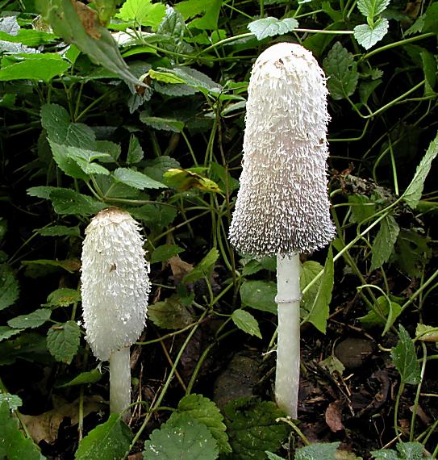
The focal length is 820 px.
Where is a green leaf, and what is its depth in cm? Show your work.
Position in the image: (319, 294)
Edge pixels: (314, 326), (331, 247)
Size in pixels = √((331 − 314)² + (326 − 247)²) = 81 px
Physical size ≈ 5.0 cm
Depth = focal length × physical size / size in pixels = 820 × 5.0 / 81 = 50.6 cm
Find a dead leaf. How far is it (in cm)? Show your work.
Position in the image: (56, 416)
Edge pixels: (29, 431), (102, 399)
Size in pixels = √((102 − 29)² + (431 − 399)²) = 80 px
Physical size ≈ 5.4 cm
Depth = focal length × physical size / size in pixels = 820 × 5.4 / 80 = 55.4 cm
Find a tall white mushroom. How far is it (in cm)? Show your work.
Position in the image: (284, 185)
Edge pixels: (284, 43), (284, 407)
Size in pixels = 407 − 43 = 364 px
Physical size ≈ 20.8 cm
Depth = focal length × physical size / size in pixels = 820 × 20.8 / 364 = 46.9 cm
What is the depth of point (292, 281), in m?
0.509
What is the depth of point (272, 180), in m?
0.468
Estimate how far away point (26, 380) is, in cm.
58.9
